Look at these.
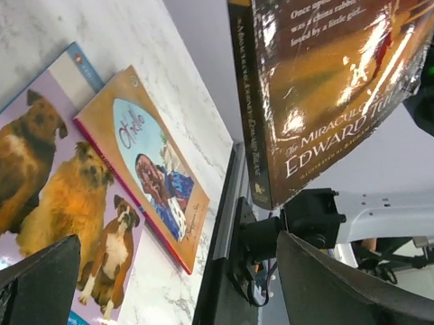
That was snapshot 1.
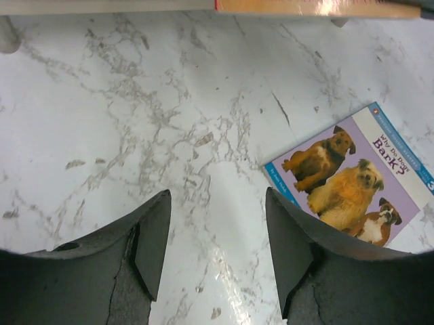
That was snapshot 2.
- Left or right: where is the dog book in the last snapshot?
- Right.
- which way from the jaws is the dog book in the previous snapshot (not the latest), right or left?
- Left.
